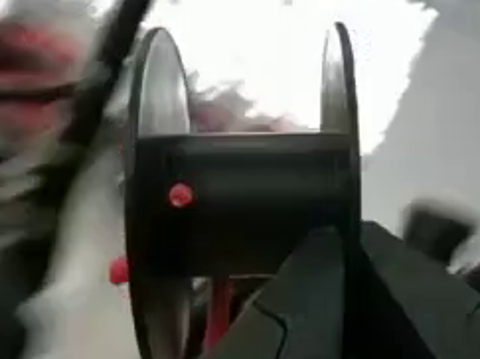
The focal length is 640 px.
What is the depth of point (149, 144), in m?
0.112
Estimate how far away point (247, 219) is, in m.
0.111
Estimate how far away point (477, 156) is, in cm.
325.8
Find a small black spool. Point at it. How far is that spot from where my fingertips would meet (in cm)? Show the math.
Where the fingertips would meet: at (339, 249), depth ~ 11.0 cm
Small black spool: at (230, 192), depth ~ 11.2 cm
Ahead = object depth - fingertip depth = 11.2 - 11.0 = 0.2 cm
Right of the fingertips ~ -1.9 cm
Down from the fingertips ~ -1.0 cm
Distance = sqrt(ahead**2 + right**2 + down**2) = sqrt(0.2**2 + (-1.9)**2 + (-1.0)**2) = 2.2 cm
